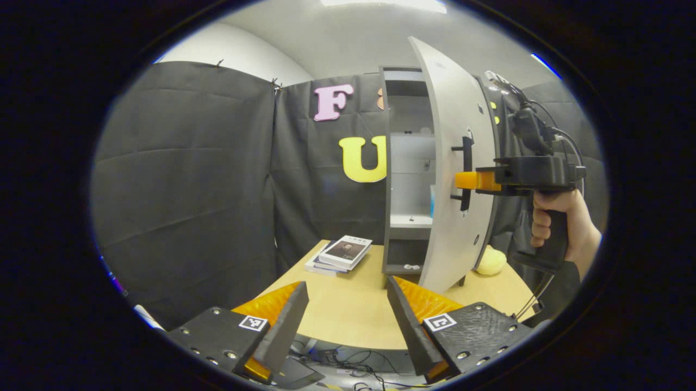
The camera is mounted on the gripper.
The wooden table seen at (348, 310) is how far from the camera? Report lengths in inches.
21.2 in
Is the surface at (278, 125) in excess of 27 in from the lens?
Yes
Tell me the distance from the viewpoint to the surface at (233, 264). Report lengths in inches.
32.7 in
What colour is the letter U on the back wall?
Yellow
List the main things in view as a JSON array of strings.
["table", "cabinet", "books", "wall letters", "black curtains", "grippers", "hand", "cables", "ceiling light"]
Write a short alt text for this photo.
Hand-held gripper pulling a cabinet door open
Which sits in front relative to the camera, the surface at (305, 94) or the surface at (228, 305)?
The surface at (228, 305)
